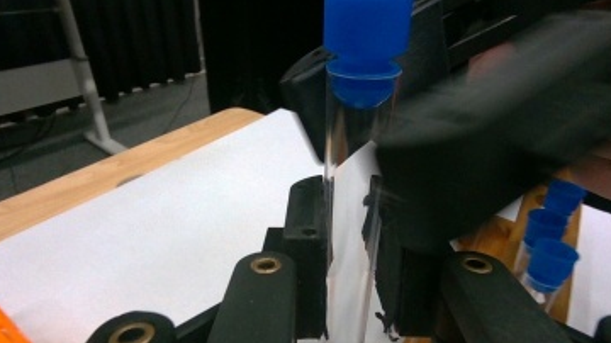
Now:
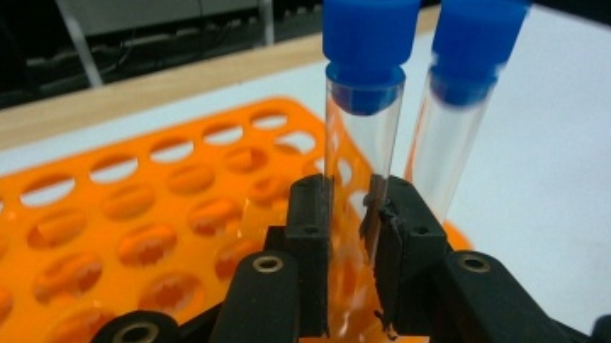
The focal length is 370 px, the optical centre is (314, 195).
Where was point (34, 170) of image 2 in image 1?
out of view
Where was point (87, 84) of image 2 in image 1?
out of view
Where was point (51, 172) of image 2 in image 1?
out of view
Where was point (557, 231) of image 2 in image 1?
hidden
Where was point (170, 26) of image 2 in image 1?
out of view
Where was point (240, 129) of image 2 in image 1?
out of view
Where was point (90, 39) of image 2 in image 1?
out of view
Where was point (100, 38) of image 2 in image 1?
out of view
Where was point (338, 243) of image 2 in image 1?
moved
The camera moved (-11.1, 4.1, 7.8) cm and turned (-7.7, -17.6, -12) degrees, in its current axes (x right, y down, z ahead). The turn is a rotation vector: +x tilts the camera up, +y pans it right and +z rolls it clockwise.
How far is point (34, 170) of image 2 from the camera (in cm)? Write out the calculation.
In image 1: out of view, so can't triangulate
Estimated depth ≈ 13.6 cm
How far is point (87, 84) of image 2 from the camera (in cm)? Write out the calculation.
In image 1: out of view, so can't triangulate
Estimated depth ≈ 157.7 cm
